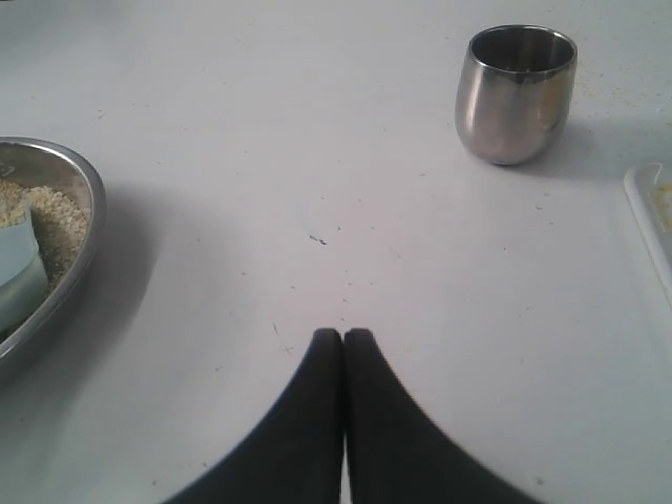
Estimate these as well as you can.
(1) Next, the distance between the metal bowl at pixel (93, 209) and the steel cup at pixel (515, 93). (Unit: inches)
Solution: 10.2 inches
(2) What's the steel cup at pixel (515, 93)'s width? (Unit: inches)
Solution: 2.8 inches
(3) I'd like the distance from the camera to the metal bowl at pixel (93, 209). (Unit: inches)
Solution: 12.0 inches
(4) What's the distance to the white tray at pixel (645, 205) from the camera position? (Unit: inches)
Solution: 12.6 inches
